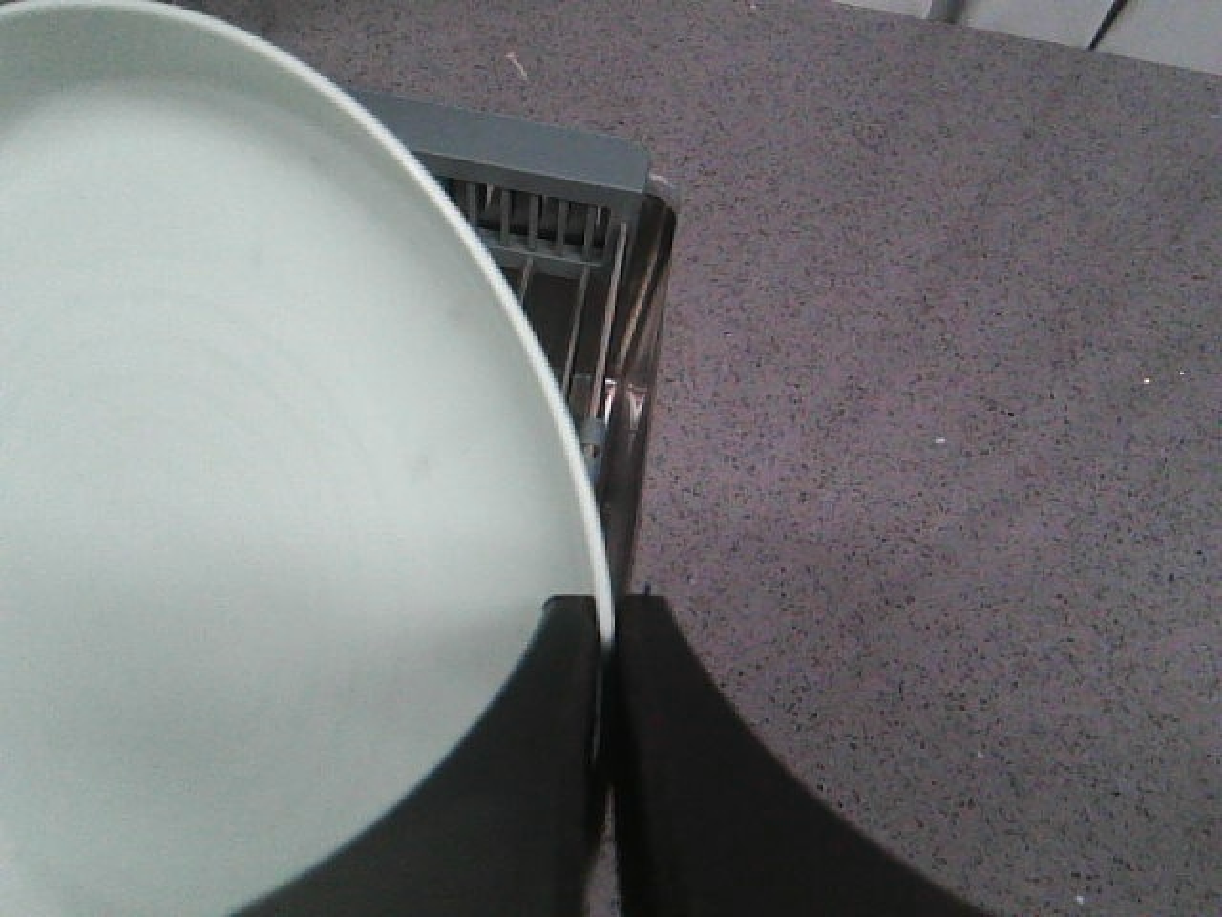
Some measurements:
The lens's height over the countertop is 15.2 inches.
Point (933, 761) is 0.0 inches above the countertop.
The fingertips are 10.5 inches off the countertop.
